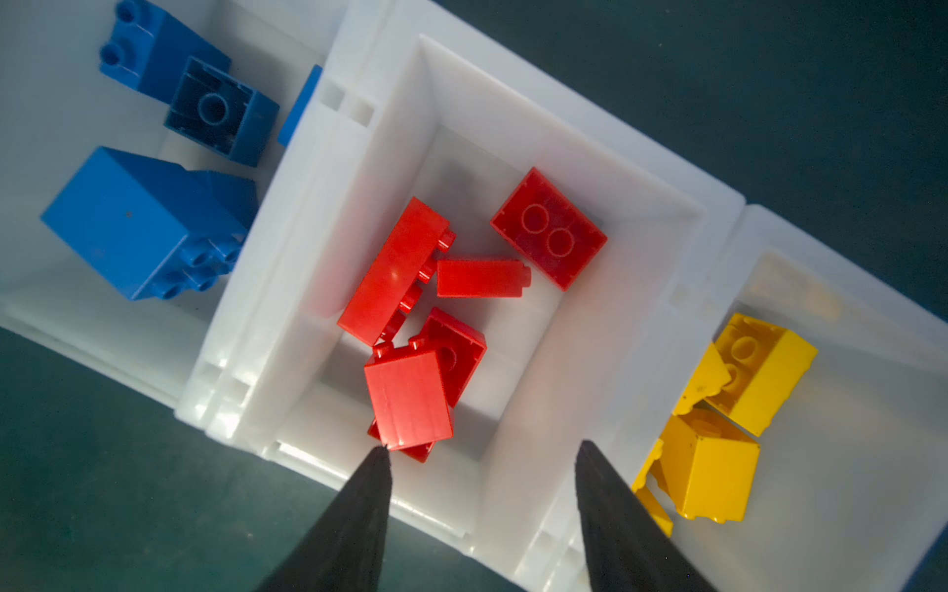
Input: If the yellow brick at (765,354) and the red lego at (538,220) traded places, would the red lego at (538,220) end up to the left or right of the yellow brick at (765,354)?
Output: right
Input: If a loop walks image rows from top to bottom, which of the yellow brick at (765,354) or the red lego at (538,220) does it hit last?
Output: the yellow brick
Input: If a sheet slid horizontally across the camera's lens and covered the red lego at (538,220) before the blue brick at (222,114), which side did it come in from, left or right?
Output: right
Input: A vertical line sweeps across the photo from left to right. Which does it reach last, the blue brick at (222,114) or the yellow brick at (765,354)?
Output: the yellow brick
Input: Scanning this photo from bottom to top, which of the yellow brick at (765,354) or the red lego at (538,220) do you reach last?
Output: the red lego
